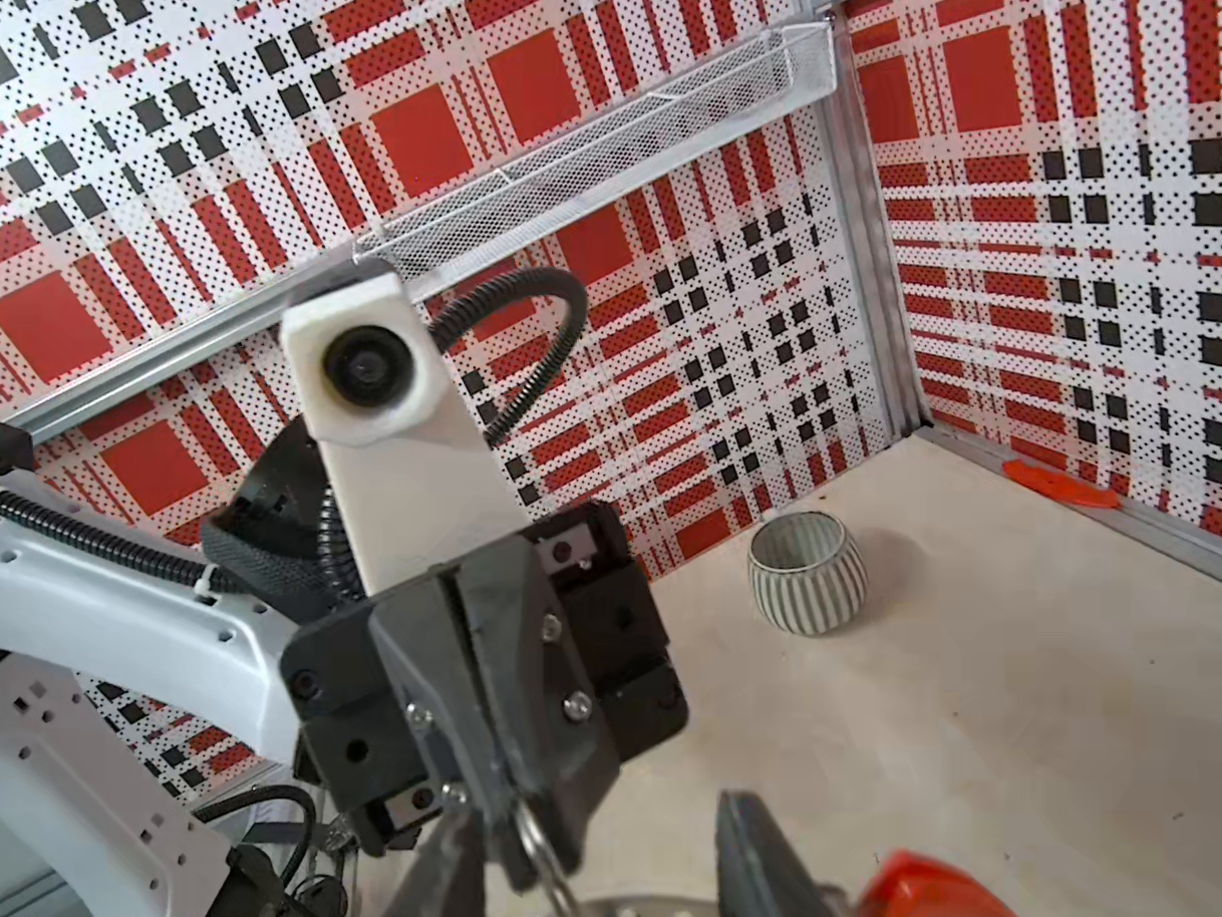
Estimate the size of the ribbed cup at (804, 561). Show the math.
Actual size ≈ 10.8 cm
Edges: (792, 513), (822, 633)
Size in the image = sqrt((822 - 792)^2 + (633 - 513)^2) = 124 px
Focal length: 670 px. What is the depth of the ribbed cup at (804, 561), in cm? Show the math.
Depth = focal length * actual size / size in the image = 670 * 10.8 / 124 = 58.4 cm
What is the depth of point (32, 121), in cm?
54.7
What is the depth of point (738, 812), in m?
0.088
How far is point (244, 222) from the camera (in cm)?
61.0
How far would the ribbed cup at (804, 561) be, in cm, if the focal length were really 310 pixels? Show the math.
Depth = focal length * actual size / size in the image = 310 * 10.8 / 124 = 27.0 cm
